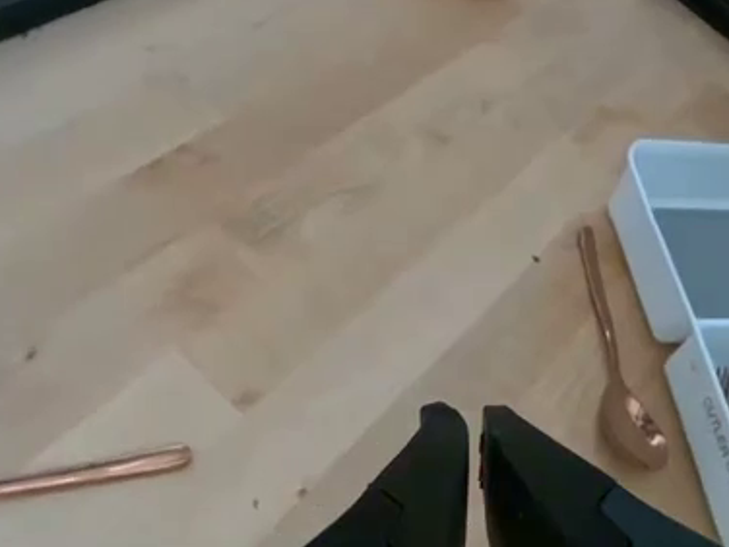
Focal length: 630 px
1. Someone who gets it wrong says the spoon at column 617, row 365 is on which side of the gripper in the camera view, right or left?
Left
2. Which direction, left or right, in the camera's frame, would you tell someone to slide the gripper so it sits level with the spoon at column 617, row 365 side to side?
Right
